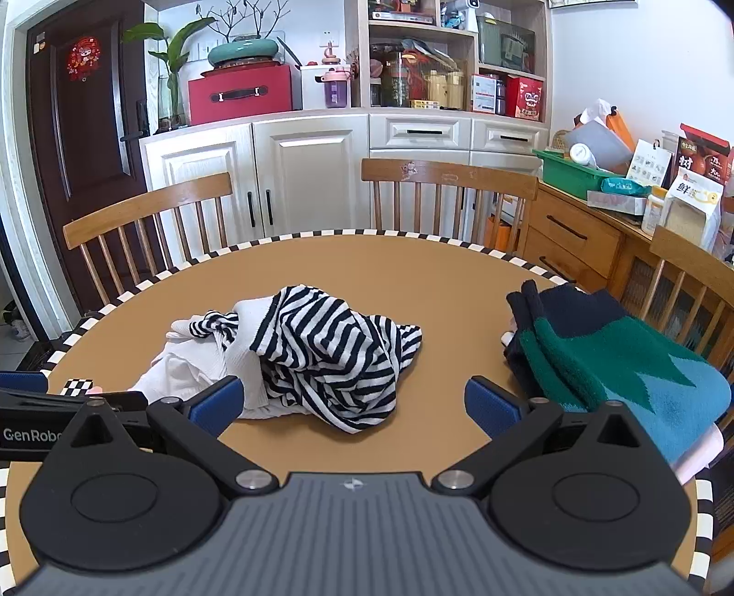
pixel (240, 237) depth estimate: 125.5 centimeters
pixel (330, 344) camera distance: 27.6 centimeters
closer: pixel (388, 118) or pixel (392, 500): pixel (392, 500)
